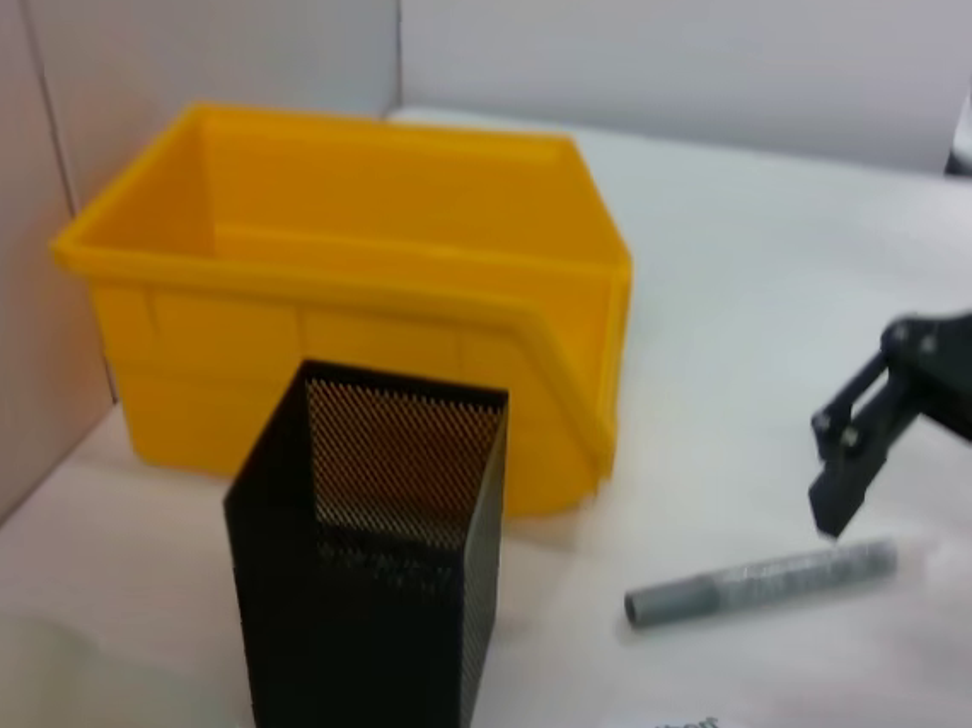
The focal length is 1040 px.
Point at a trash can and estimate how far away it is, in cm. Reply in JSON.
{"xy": [376, 263], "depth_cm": 52.2}
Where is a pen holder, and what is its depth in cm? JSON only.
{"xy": [372, 553], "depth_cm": 29.5}
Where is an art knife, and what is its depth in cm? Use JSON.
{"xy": [759, 582], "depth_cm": 40.6}
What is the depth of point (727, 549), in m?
0.44
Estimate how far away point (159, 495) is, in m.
0.46
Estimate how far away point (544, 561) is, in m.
0.43
